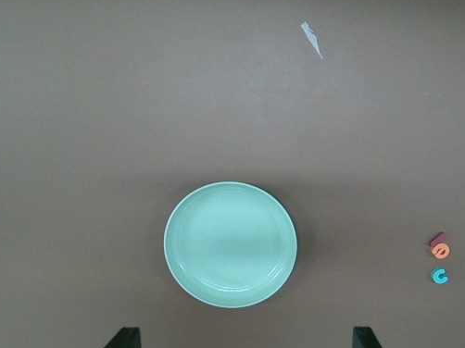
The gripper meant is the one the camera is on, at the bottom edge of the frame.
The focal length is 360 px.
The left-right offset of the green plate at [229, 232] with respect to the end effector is 2.1 in left.
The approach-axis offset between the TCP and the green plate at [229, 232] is 15.1 in.
